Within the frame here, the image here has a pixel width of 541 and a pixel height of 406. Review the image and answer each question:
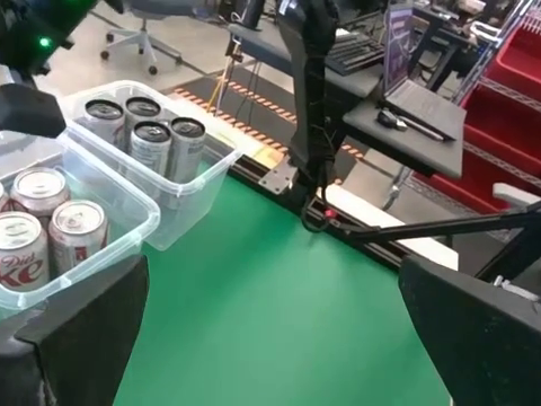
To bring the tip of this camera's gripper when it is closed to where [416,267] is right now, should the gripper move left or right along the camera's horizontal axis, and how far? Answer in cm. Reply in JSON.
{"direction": "right", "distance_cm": 3.8}

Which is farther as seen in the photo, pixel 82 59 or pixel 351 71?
pixel 82 59

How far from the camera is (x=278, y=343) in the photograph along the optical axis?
0.513m

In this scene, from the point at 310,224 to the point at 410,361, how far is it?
0.958 feet

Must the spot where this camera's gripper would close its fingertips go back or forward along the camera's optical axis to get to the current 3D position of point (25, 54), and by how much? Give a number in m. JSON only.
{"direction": "forward", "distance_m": 0.213}

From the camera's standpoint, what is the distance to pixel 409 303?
0.106 metres

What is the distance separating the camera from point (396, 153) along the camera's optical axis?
1.088 m

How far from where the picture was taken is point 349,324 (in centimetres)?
58.6

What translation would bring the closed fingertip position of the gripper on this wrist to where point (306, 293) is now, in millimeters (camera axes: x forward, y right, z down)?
(490, 55, 128)

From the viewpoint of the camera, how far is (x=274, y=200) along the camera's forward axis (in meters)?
0.758

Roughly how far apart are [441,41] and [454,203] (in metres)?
1.687

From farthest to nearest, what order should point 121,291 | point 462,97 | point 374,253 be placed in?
point 462,97
point 374,253
point 121,291

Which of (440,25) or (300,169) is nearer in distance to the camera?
(300,169)

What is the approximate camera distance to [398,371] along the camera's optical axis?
550 millimetres

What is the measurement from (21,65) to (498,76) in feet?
8.074

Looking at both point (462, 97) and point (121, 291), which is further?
point (462, 97)

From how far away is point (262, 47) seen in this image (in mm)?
1132

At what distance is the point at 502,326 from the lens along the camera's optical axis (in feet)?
0.244

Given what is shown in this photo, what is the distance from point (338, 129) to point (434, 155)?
0.931ft

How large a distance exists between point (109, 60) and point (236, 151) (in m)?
2.921

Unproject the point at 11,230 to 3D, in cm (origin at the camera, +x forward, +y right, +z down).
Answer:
(35.4, -26.6, 2.8)

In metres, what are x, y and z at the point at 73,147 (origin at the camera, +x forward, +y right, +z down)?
(0.445, -0.250, -0.071)

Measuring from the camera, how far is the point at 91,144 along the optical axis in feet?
1.554

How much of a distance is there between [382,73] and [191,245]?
3.101 feet

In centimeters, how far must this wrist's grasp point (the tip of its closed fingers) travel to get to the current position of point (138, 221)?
36.1

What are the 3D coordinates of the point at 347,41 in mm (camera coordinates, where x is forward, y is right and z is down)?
(1245, 256, -542)

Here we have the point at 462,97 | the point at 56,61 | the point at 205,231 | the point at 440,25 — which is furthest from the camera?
the point at 440,25
